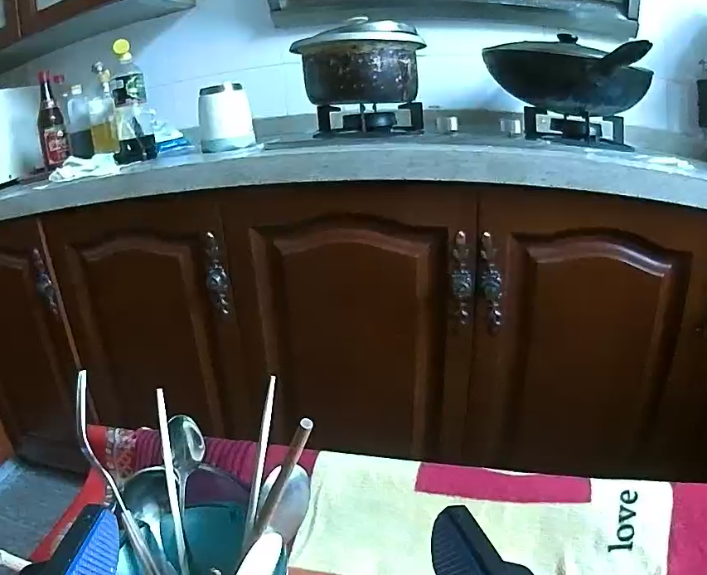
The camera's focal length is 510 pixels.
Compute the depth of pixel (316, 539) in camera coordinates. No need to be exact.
Approximately 0.40 m
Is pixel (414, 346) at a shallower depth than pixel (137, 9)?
Yes
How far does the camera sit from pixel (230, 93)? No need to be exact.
Approximately 0.89 m
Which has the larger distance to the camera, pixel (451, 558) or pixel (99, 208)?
Pixel (99, 208)
